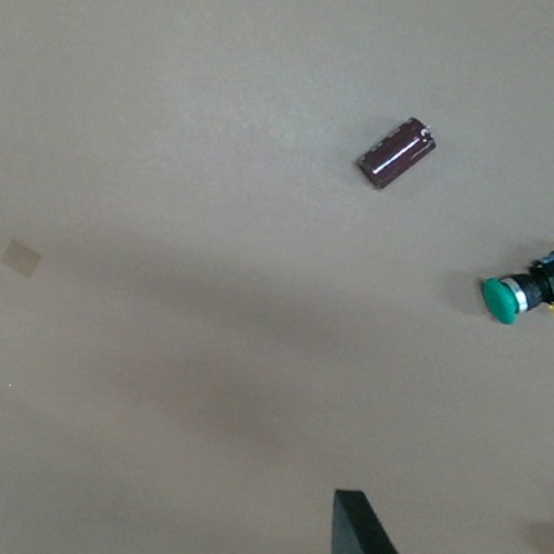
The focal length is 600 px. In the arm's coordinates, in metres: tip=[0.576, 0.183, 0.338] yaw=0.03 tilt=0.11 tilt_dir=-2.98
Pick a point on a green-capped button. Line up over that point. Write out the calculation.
Green-capped button: pixel (537, 288)
Where the gripper would land: (230, 303)
Error right in the image ≈ 0.236 m
Error up in the image ≈ 0.016 m
Image right, in the arm's axes = (cos(yaw), sin(yaw)) = (cos(0.03), sin(0.03)) = (1.000, 0.030)
Image up, in the arm's axes = (-sin(yaw), cos(yaw)) = (-0.030, 1.000)
Move = error right · image right + error up · image up = 0.236 · (1.000, 0.030) + 0.016 · (-0.030, 1.000) = (0.236, 0.023) m
Target = tip + move = (0.576, 0.183) + (0.236, 0.023) = (0.812, 0.206) m
Length of the move = √(0.236² + 0.023²) = 0.237 m
Lined up before the move (within 0.02 m)? 0.237 ≥ 0.02, so no
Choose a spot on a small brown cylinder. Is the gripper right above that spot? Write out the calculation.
Small brown cylinder: pixel (397, 151)
Where the gripper would land: (230, 303)
Error right in the image ≈ 0.128 m
Error up in the image ≈ 0.119 m
Image right, in the arm's axes = (cos(yaw), sin(yaw)) = (cos(0.03), sin(0.03)) = (1.000, 0.030)
Image up, in the arm's axes = (-sin(yaw), cos(yaw)) = (-0.030, 1.000)
Move = error right · image right + error up · image up = 0.128 · (1.000, 0.030) + 0.119 · (-0.030, 1.000) = (0.124, 0.123) m
Target = tip + move = (0.576, 0.183) + (0.124, 0.123) = (0.700, 0.306) m
Length of the move = √(0.124² + 0.123²) = 0.175 m
Lined up (within 0.02 m)? 0.175 ≥ 0.02, so no
